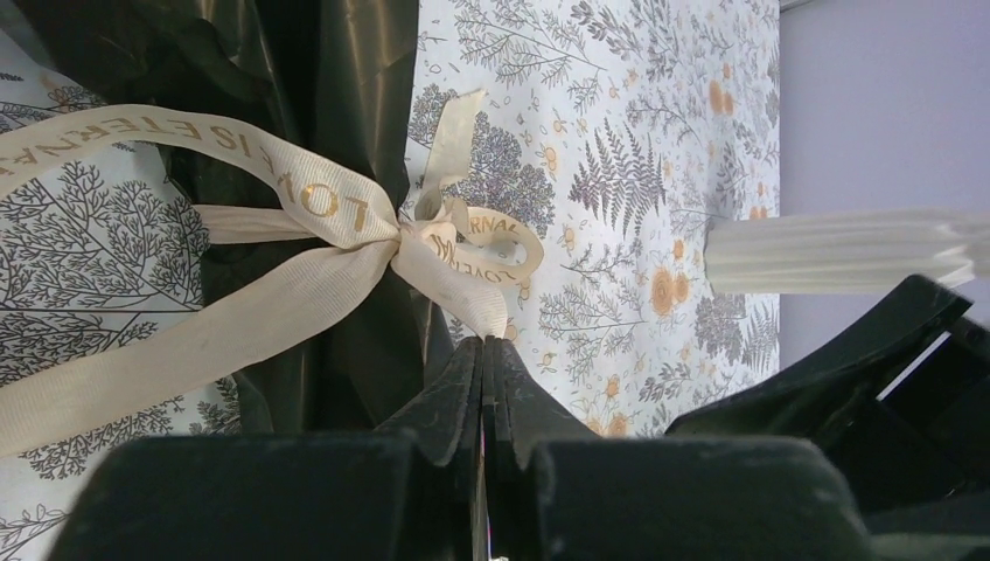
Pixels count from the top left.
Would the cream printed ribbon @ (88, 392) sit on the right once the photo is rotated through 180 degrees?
Yes

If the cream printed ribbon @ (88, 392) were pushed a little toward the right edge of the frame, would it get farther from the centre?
No

